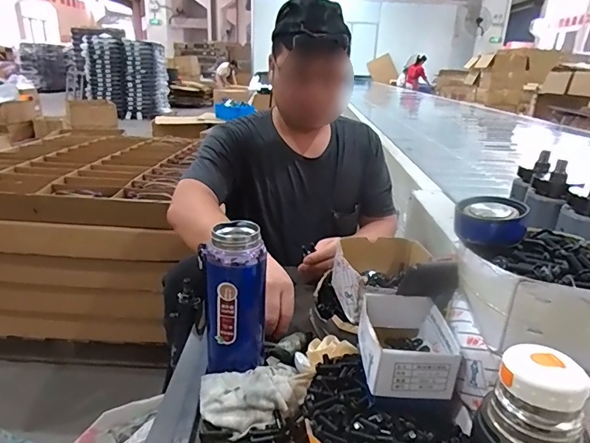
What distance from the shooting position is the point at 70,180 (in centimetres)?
144.7

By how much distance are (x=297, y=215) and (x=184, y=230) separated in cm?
29.2

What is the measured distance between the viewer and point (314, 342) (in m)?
0.584

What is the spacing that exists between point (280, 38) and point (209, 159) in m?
0.314

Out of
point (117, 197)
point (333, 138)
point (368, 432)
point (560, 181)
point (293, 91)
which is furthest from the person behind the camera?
point (117, 197)

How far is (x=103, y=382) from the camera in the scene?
4.923 feet

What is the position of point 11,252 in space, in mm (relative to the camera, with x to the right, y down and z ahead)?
(-920, 101, 1388)

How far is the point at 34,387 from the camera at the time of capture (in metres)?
1.485

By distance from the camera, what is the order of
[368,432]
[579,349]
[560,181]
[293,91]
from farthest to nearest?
[293,91] > [560,181] > [368,432] > [579,349]

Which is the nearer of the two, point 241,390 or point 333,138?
point 241,390

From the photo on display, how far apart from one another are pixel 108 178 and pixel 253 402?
122.0 cm

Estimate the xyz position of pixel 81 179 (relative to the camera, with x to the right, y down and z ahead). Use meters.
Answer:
(-0.739, -0.147, 1.484)

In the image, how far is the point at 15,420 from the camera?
56.71 inches

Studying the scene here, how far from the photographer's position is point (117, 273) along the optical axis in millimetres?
1404

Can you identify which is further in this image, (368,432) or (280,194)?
(280,194)

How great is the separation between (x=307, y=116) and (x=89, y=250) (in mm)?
876

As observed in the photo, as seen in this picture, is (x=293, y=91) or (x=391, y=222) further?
(x=391, y=222)

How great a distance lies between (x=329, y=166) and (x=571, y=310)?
0.763 m

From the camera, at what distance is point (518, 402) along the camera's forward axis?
30.3cm

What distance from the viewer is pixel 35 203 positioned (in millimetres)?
1320

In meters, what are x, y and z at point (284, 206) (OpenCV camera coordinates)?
(-0.025, -0.038, 1.055)

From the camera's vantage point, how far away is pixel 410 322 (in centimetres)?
54.3

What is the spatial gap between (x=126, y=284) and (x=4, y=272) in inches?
15.88
